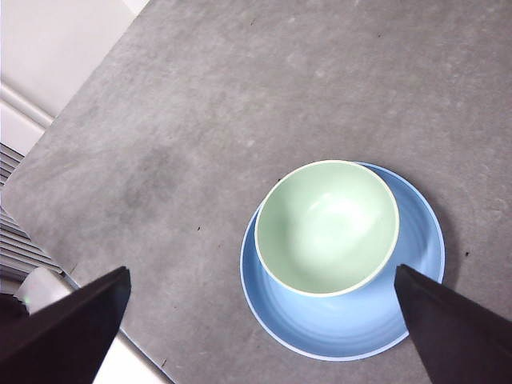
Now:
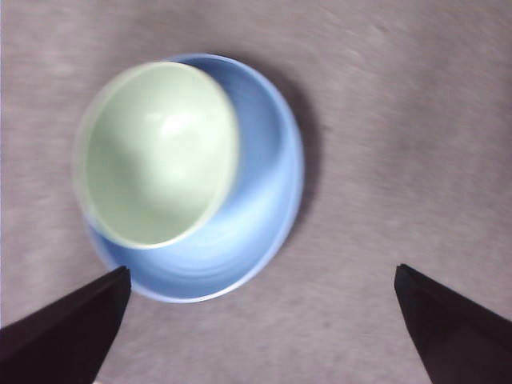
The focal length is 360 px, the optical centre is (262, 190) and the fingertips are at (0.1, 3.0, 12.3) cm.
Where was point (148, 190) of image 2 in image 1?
[295, 249]
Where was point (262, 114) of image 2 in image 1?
[411, 223]
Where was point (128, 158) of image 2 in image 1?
[288, 221]
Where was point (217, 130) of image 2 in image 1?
[373, 221]
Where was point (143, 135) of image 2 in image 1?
[304, 208]
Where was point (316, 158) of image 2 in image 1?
[453, 276]
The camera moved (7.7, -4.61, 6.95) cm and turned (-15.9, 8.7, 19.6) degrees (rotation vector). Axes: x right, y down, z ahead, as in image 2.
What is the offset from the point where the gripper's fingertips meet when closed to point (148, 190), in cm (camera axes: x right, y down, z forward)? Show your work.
Same point in image 1: (295, 249)
Lens distortion: small
With the camera's turn undone = (295, 249) rotated by (15.9, -8.7, -19.6) degrees = (242, 145)
Disparity in x = 242 - 148 = 94 px
Pixels from centre = 242 - 262 = -20 px
Depth = (focal length * move right - pixels from centre * move ahead) / disparity = (360 * 7.7 - (-20) * 6.95) / 94 = (2772 - (-139)) / 94 = 2911 / 94 = 31.0 cm
Right of the camera = (x - centre x) * depth / focal length = (148 - 262) * 31.0 / 360 = -9.8 cm
Down from the camera = (y - centre y) * depth / focal length = (190 - 190) * 31.0 / 360 = 0.0 cm
From the fingertips = (right, down, depth) - fingertips = (-9.8, 0.0, 31.0) - (0.1, 3.0, 12.3) = (-9.9, -3.0, 18.7) cm
Between the fingers? no
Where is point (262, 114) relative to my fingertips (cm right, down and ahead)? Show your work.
Same point in image 1: (411, 223)
Lens distortion: small
With the camera's turn undone = (411, 223) rotated by (15.9, -8.7, -19.6) degrees = (340, 83)
Disparity in x = 340 - 262 = 78 px
Pixels from centre = 340 - 262 = 78 px
Depth = (focal length * move right - pixels from centre * move ahead) / disparity = (360 * 7.7 - 78 * 6.95) / 78 = (2772 - 542.1) / 78 = 2229.9 / 78 = 28.6 cm
Right of the camera = (x - centre x) * depth / focal length = (262 - 262) * 28.6 / 360 = 0.0 cm
Down from the camera = (y - centre y) * depth / focal length = (114 - 190) * 28.6 / 360 = -6.0 cm
From the fingertips = (right, down, depth) - fingertips = (0.0, -6.0, 28.6) - (0.1, 3.0, 12.3) = (-0.1, -9.0, 16.3) cm
Between the fingers? no
